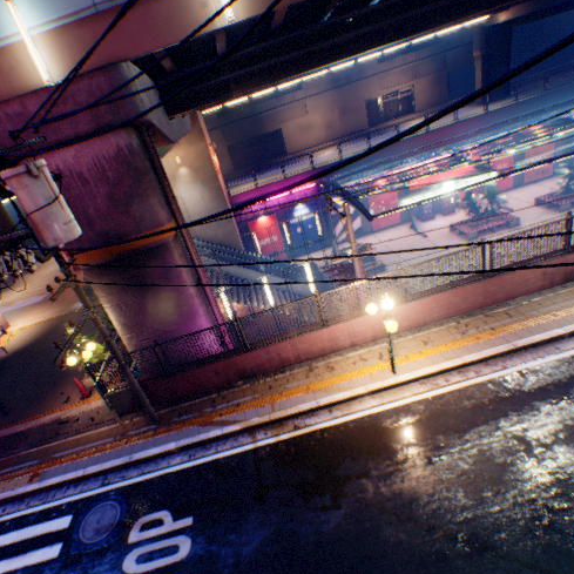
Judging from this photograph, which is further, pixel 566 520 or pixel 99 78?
pixel 99 78

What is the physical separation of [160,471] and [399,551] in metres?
6.24

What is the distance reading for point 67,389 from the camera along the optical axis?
13.8 m

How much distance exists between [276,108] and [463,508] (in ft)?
164

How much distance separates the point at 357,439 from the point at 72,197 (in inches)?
396

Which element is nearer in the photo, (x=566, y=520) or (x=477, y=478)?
(x=566, y=520)

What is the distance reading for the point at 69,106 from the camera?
940cm

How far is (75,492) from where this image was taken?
384 inches

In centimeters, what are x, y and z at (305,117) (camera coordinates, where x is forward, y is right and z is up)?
(5010, 221, 2167)

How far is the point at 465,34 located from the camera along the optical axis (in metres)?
49.4

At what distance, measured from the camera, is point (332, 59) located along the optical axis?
45.5 feet

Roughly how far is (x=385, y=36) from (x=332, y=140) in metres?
39.3

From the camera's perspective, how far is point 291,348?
11.7 meters

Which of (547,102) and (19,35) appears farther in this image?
(547,102)

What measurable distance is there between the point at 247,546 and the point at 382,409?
4.63 meters

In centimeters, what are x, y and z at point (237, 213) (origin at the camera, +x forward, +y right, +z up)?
(3282, -440, 633)

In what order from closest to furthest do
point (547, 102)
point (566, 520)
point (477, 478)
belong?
point (566, 520), point (477, 478), point (547, 102)

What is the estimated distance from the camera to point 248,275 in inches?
1027

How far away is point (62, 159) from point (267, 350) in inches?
309

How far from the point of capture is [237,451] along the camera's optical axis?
9736mm

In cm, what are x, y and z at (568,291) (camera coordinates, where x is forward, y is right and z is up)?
(1197, 844, -19)

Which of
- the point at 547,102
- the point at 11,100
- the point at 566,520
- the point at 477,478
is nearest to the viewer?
the point at 566,520

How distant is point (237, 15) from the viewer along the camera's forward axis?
9989 mm
